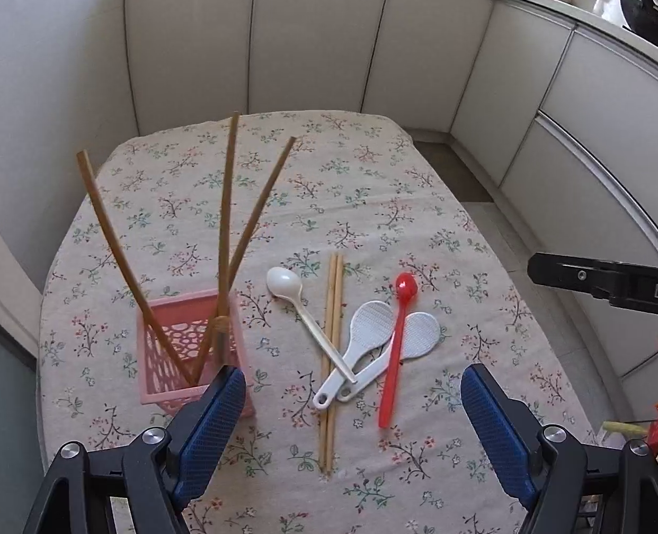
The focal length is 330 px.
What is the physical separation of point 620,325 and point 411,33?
1.07m

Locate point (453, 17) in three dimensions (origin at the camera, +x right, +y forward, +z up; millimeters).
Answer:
(397, 811, 863)

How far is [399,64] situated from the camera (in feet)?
3.12

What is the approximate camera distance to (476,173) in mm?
1152

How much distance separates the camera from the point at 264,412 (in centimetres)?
26.9

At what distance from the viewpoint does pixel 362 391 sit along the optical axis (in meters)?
0.29

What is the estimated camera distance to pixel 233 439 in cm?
24.9

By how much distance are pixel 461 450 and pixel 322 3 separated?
1096 millimetres

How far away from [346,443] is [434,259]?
0.26m

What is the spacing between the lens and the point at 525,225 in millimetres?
923

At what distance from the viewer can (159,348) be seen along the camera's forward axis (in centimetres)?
22.5

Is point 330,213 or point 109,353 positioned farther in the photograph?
point 330,213

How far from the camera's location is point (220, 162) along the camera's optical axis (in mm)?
493

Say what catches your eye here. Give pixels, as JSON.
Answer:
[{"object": "pink basket", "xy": [194, 396]}]

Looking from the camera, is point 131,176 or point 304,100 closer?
point 131,176

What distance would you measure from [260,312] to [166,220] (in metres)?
0.20

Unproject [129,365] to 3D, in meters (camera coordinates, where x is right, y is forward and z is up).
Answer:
(-0.201, 0.271, -0.094)
